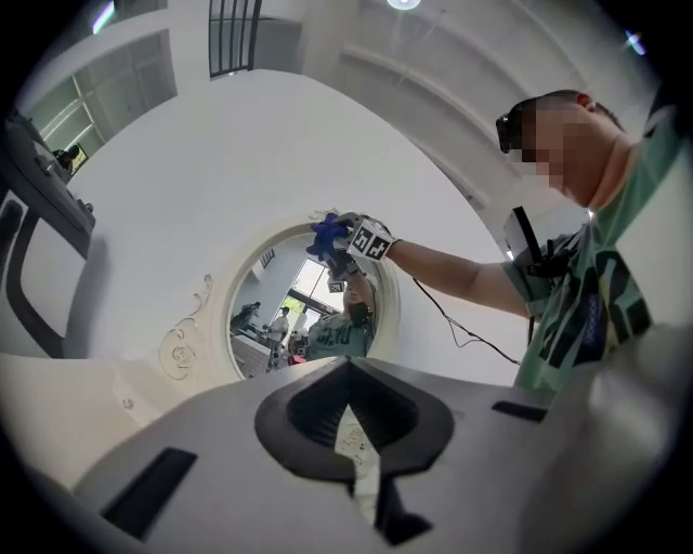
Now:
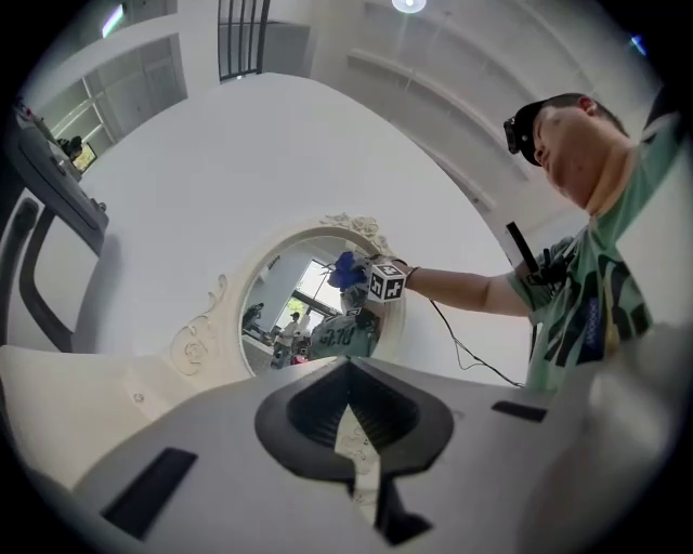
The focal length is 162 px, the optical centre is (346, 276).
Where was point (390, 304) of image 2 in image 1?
[384, 301]
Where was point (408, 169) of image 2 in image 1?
[401, 164]
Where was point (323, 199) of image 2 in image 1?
[313, 194]
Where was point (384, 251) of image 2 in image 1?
hidden
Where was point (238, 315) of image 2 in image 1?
[226, 316]
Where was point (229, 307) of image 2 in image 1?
[215, 309]
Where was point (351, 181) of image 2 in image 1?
[342, 176]
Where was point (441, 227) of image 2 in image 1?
[435, 222]
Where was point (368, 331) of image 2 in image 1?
[364, 328]
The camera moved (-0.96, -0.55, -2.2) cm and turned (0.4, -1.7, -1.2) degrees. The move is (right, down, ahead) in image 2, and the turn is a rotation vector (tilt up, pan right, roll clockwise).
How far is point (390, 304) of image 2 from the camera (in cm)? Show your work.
Same point in image 1: (384, 301)
Lens distortion: small
Corrected for the turn = (384, 301) rotated by (-0.4, 1.7, 1.2) degrees = (389, 303)
Parallax in x = 389 − 390 = -1 px, too small to triangulate
Depth by eye ≈ 55.5 cm
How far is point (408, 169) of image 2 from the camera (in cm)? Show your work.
Same point in image 1: (401, 164)
Lens distortion: too large to triangulate
Depth by eye ≈ 89.4 cm
